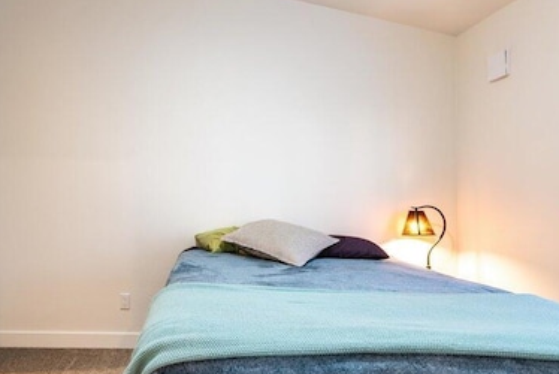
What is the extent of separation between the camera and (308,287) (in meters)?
1.68

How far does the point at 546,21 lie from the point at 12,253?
3525 millimetres

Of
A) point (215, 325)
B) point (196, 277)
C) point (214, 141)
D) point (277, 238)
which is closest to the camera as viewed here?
point (215, 325)

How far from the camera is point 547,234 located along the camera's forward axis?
7.85 ft

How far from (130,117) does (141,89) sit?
0.21 meters

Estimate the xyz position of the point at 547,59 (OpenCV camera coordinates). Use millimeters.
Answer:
(1492, -717, 2388)

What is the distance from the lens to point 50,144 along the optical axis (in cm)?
262

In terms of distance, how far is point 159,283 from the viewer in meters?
2.74

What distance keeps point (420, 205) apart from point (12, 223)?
2867mm

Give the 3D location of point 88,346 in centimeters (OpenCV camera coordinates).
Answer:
(-127, 105, 264)

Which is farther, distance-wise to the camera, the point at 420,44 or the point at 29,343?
the point at 420,44

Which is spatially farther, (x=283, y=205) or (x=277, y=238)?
(x=283, y=205)

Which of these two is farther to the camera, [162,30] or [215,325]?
[162,30]

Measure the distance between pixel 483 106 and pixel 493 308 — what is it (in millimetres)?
1984

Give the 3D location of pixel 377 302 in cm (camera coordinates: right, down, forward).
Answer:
(32, 38, 136)

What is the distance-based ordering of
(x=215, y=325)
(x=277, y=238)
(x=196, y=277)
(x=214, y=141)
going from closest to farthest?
1. (x=215, y=325)
2. (x=196, y=277)
3. (x=277, y=238)
4. (x=214, y=141)

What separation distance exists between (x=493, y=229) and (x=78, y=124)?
2859mm

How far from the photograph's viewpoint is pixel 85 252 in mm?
2656

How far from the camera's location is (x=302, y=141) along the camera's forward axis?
298 centimetres

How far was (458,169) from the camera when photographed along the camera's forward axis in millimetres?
3204

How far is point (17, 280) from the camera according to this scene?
2580mm

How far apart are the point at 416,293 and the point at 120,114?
2.16 m

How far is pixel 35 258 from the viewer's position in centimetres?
260
